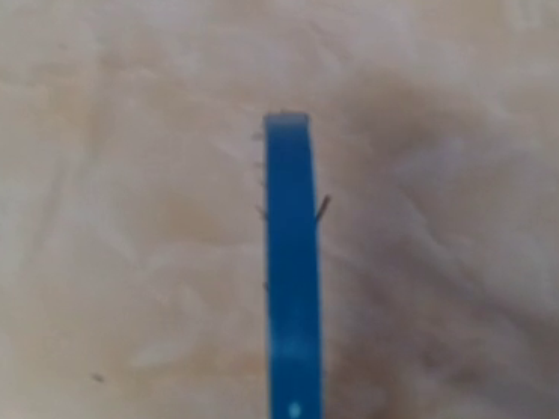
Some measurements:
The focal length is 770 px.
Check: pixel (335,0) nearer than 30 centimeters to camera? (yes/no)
yes
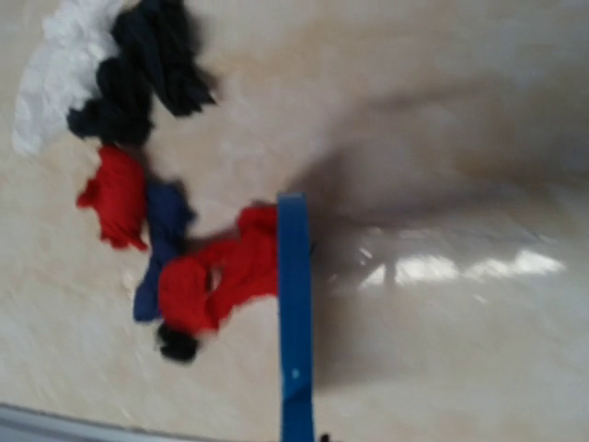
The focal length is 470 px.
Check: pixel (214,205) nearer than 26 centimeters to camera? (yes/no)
yes
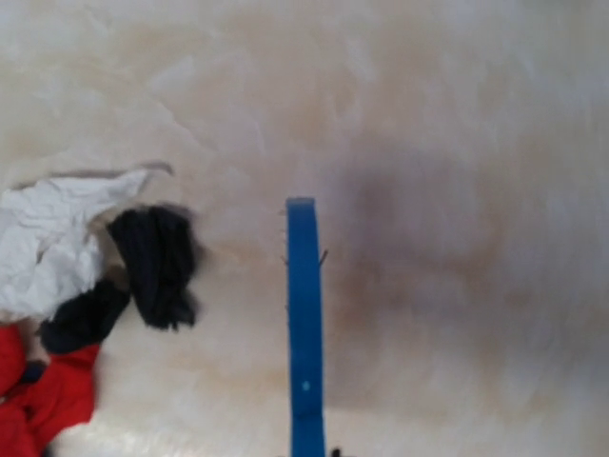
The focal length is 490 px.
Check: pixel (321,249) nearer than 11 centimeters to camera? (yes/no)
no
